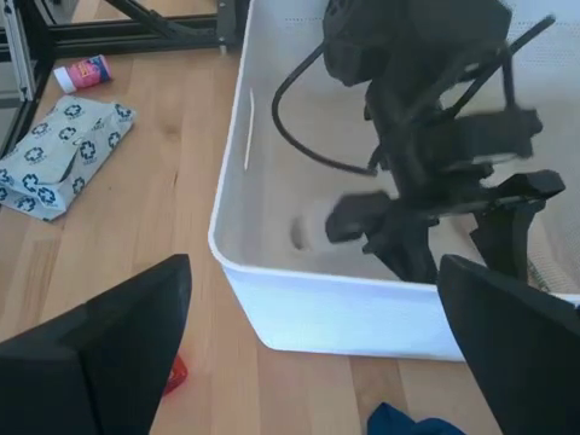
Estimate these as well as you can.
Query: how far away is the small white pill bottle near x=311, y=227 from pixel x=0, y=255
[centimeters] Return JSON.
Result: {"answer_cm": 37.7}
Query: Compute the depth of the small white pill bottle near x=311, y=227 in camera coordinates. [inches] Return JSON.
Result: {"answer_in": 18.4}
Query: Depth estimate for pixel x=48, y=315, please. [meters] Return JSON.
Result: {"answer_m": 0.411}
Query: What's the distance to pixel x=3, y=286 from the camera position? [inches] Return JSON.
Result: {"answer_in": 16.9}
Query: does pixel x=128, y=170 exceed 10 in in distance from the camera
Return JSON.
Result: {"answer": true}
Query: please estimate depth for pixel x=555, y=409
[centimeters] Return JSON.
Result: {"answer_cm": 7.1}
